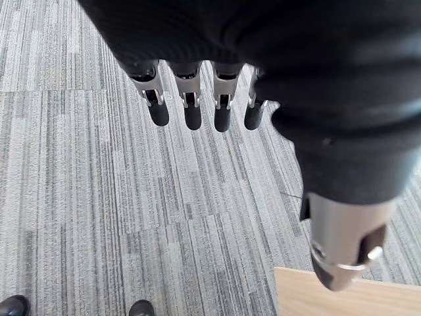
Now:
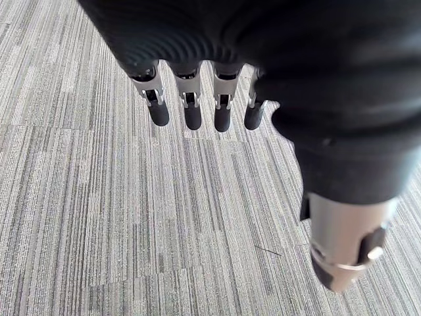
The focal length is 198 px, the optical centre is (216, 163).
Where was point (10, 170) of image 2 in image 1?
[34, 134]
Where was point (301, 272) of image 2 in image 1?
hidden
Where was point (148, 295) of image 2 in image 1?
[180, 239]
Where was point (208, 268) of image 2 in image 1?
[234, 214]
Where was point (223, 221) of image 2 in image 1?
[246, 171]
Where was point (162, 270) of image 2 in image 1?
[190, 217]
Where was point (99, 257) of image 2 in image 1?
[131, 208]
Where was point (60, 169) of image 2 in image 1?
[81, 130]
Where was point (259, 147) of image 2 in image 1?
hidden
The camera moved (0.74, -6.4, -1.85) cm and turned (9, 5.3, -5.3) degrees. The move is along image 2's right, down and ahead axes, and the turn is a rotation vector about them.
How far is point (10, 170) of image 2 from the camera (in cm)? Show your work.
Same point in image 1: (34, 134)
Lens distortion: small
Corrected for the turn = (34, 134) rotated by (-9, -5.3, 5.3) degrees = (3, 145)
Parallax in y = 145 - 170 = -25 px
Pixels from centre = 145 - 163 = -18 px
Depth = (focal length · move down - pixels from centre · move ahead) / parallax = (198 · (-6.4) - (-18) · (-1.85)) / (-25) = (-1267.2 - 33.3) / (-25) = -1300.5 / (-25) = 52.0 cm
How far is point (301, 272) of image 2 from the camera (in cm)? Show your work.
Same point in image 1: hidden, so can't triangulate
Depth by eye ≈ 73.7 cm
